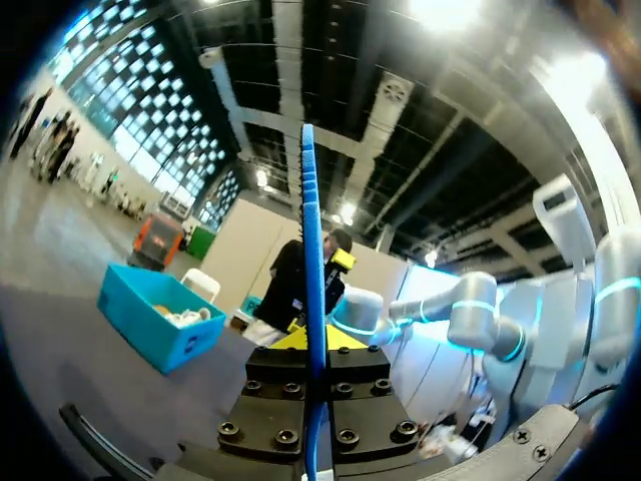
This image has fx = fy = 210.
Depth reading at the point at <214, 291>?
A: 2.0 m B: 0.8 m C: 1.3 m
A
For this image, determine the depth of the point at <263, 254>.
A: 3.6 m B: 2.6 m
B
Tell me the distance from the camera to the point at <228, 195>.
A: 17.4 m B: 3.8 m C: 37.1 m D: 8.1 m
D
Tell me the distance from the viewpoint to the point at <455, 117>.
A: 7.7 m B: 3.6 m
B
What's the front-to-back distance from the point at <205, 376> to the point at <312, 116>, relative to the camera?
A: 4.9 m B: 10.5 m
A
Please estimate how far the point at <263, 254> lies from the point at <312, 116>.
A: 4.8 m B: 1.0 m C: 2.2 m
A
What's the z-distance of the point at <222, 213> from the camera?
A: 2.5 m B: 4.5 m C: 8.1 m D: 1.4 m
C
